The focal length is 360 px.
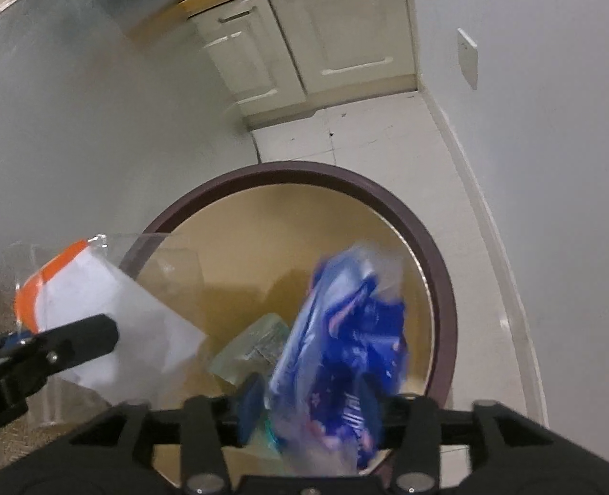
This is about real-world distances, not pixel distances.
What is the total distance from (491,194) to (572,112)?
1.195ft

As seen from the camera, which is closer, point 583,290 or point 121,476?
point 121,476

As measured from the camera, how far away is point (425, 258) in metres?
0.199

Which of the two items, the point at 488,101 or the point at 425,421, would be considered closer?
the point at 425,421

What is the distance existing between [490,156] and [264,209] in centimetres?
52.4

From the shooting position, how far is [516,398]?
1.788ft

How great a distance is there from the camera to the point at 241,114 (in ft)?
3.171

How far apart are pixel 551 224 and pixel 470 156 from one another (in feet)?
1.164

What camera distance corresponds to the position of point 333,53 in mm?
910

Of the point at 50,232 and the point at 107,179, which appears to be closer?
the point at 50,232

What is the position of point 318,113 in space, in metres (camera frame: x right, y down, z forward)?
(0.043, -0.431, 1.086)

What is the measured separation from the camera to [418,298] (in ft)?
0.674

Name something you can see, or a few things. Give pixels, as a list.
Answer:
- pale packet [253,348]

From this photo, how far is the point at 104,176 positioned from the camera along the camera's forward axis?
40.9 cm

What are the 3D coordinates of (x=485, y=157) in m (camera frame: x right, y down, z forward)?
(0.357, -0.191, 0.636)

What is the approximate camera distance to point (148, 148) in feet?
1.689

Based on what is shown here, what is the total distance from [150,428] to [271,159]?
1005 millimetres

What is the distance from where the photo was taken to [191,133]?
658mm
